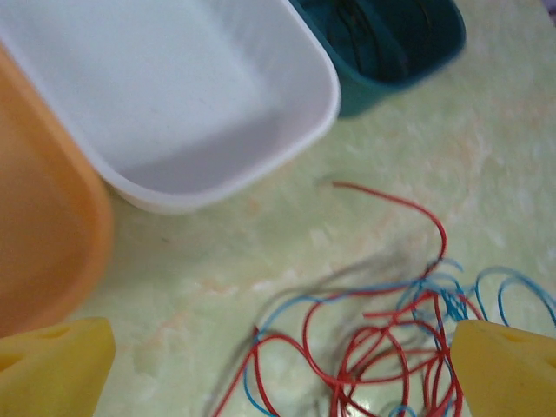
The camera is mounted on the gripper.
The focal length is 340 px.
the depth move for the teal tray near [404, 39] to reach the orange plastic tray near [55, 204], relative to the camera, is closer
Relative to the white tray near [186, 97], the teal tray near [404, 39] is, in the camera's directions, 19 centimeters right, 9 centimeters up and 9 centimeters forward.
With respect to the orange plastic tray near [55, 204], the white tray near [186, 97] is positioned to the right in the frame.
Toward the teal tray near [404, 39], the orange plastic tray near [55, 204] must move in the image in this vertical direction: up.
